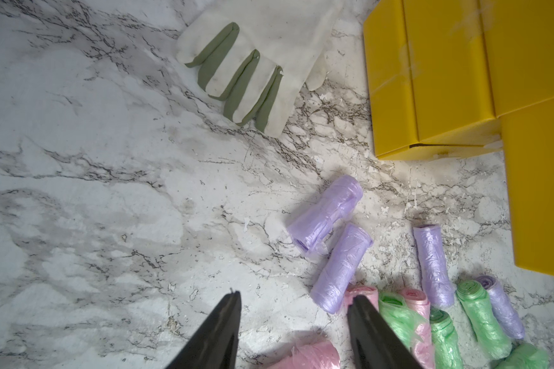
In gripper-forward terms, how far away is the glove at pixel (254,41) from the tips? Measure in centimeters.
24.9 centimetres.
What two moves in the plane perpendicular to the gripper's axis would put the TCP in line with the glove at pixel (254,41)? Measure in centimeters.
Left 4.7 centimetres, up 11.5 centimetres.
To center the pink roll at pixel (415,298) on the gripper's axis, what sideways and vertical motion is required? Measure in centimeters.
Right 16.4 centimetres, down 17.0 centimetres.
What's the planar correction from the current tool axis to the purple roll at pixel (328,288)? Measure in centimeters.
Right 4.1 centimetres, down 12.2 centimetres.
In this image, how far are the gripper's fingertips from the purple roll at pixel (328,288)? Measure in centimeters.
16.4 centimetres.
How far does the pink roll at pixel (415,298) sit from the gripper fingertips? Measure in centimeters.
26.8 centimetres.
